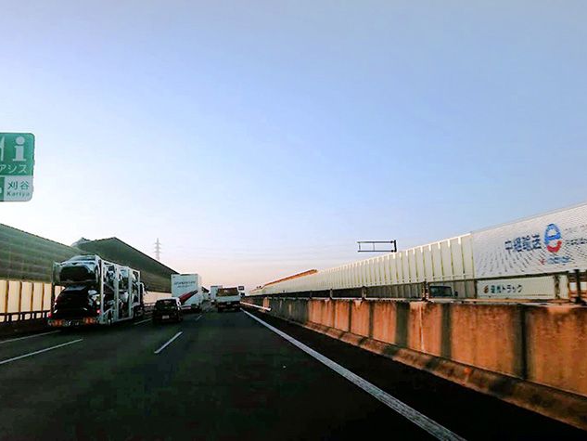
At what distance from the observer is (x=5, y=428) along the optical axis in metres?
5.78

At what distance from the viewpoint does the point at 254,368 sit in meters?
10.7

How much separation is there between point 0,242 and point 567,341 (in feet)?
93.2

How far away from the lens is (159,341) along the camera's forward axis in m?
17.9

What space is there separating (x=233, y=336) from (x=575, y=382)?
1481 cm

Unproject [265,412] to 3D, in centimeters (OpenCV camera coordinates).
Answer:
(-36, 247, 659)

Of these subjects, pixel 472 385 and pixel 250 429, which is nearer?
pixel 250 429

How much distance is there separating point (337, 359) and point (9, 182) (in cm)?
1205

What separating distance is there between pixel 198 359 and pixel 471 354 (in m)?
6.67

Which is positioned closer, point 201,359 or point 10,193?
point 201,359

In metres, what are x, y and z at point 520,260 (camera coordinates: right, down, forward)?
(9.19, 1.62, 21.26)

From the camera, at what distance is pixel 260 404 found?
711 cm

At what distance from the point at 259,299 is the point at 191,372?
4911 cm

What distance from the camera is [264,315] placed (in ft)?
136

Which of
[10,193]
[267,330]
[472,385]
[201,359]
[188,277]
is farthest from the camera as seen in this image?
[188,277]

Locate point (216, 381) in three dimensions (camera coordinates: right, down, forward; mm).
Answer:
(-1380, 2870, 9135)

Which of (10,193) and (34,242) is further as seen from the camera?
(34,242)

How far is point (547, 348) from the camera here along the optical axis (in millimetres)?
6322

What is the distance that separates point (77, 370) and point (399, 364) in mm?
6710

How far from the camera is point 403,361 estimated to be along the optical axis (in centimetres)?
1071

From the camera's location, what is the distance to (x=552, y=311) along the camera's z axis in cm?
635

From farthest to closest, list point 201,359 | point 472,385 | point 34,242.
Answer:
1. point 34,242
2. point 201,359
3. point 472,385

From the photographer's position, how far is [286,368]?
10644mm
